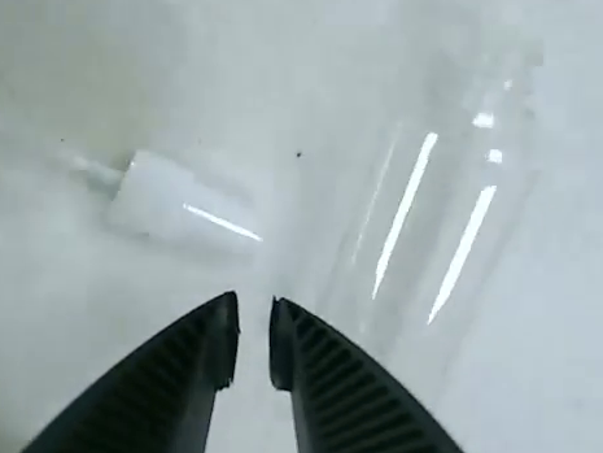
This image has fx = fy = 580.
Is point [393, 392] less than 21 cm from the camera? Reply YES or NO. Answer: YES
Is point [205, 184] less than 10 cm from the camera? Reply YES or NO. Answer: NO
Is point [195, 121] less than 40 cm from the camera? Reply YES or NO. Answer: YES
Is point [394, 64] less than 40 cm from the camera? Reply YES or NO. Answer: YES
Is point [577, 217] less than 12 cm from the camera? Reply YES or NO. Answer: NO
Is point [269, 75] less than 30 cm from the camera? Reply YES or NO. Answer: YES
